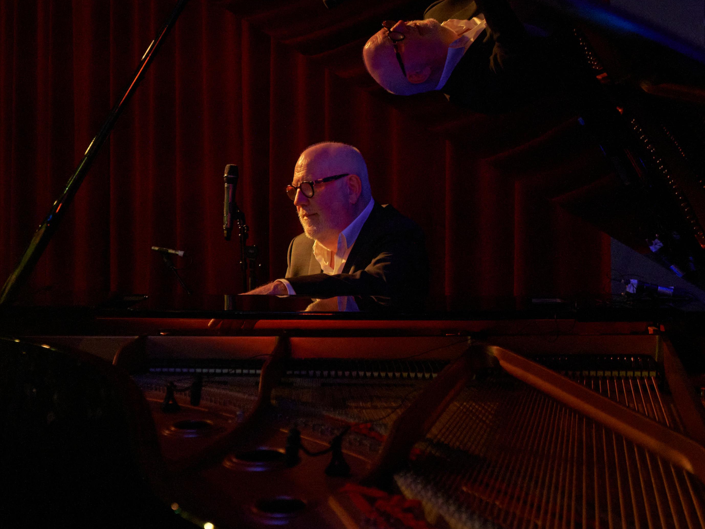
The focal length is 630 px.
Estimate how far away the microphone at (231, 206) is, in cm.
228.3
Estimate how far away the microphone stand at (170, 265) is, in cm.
255.5
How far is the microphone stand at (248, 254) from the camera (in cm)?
242.4
